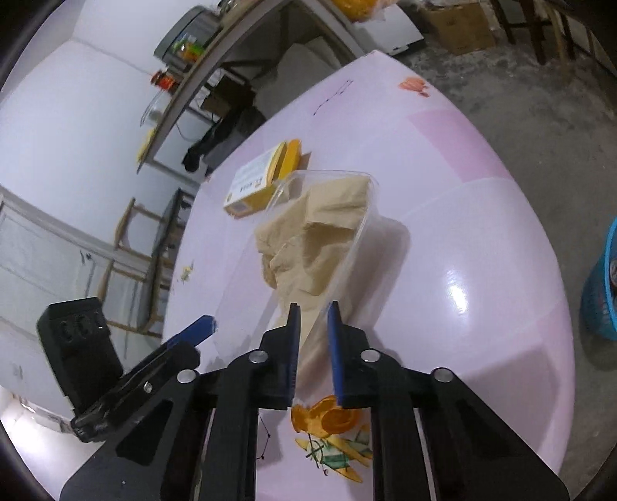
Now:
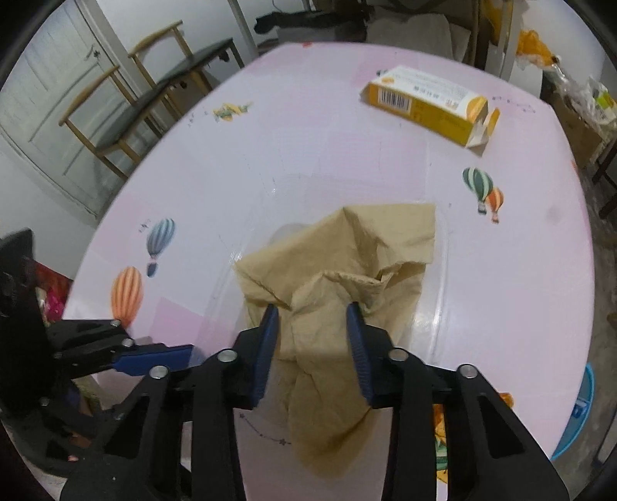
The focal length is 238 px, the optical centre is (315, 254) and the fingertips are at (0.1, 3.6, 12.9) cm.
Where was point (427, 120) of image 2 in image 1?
[259, 204]
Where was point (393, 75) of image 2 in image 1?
[232, 189]
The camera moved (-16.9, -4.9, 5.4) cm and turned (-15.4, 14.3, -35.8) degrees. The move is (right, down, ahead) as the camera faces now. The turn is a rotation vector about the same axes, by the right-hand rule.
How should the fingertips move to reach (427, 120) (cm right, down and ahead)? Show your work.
In image 1: (259, 204)
Lens distortion: too large to triangulate
Depth ~ 18.5 cm
Right of the camera ~ 10.9 cm
Down from the camera ~ -13.0 cm
Offset = (right, down, depth) - fingertips = (10.9, -13.0, 18.5) - (0.1, 3.6, 12.9) = (10.8, -16.6, 5.6) cm
If I closed now, would that point be between the fingertips? no
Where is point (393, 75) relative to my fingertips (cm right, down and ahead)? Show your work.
In image 1: (232, 189)
Lens distortion: too large to triangulate
Depth ~ 19.2 cm
Right of the camera ~ 8.4 cm
Down from the camera ~ -19.3 cm
Offset = (right, down, depth) - fingertips = (8.4, -19.3, 19.2) - (0.1, 3.6, 12.9) = (8.3, -22.9, 6.3) cm
If I closed now, would that point be between the fingertips? no
